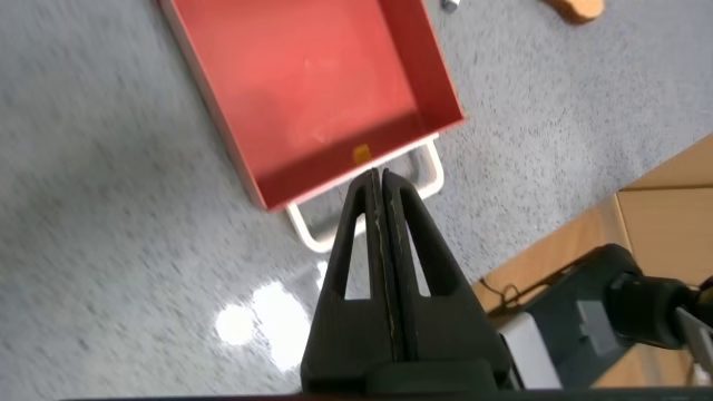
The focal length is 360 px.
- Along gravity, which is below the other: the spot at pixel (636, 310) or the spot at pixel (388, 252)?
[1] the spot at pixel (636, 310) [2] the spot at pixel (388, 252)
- [1]
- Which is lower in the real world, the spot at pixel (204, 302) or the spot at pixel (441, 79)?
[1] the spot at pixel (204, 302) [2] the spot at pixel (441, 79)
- [1]
